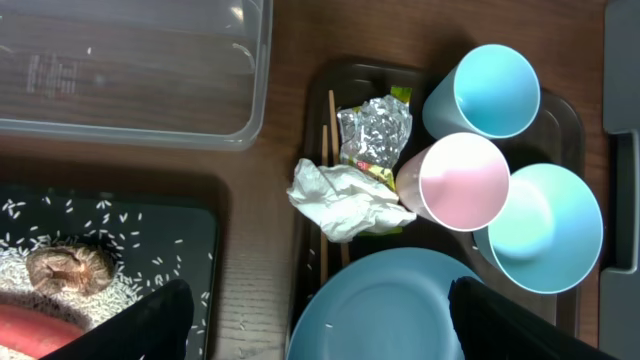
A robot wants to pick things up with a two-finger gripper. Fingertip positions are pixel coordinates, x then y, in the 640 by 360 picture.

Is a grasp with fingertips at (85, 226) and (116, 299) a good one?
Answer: Yes

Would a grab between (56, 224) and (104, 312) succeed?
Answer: Yes

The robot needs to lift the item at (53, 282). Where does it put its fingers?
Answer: [[69, 230], [93, 307]]

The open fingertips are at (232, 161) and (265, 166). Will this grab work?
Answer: No

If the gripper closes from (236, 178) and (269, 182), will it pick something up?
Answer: No

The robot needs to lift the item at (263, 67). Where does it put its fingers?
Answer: [[241, 89], [281, 95]]

